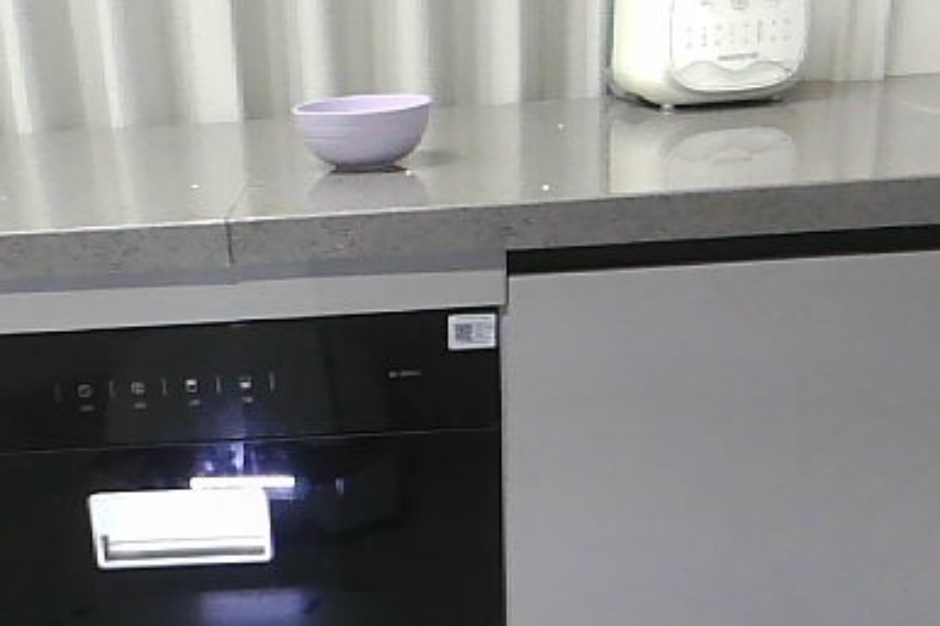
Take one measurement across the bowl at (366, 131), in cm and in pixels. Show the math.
Actual size: about 11.1 cm
Endpoints: (304, 135), (423, 129)
Apparent size = sqrt((423 - 304)^2 + (135 - 129)^2) = 119 px
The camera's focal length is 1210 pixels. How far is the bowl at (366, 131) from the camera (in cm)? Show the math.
Distance = focal length * actual size / apparent size = 1210 * 11.1 / 119 = 112.9 cm
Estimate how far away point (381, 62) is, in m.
1.561
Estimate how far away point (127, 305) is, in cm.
101.5
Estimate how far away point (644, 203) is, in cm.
95.6
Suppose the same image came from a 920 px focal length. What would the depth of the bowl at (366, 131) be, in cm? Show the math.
Distance = focal length * actual size / apparent size = 920 * 11.1 / 119 = 85.8 cm
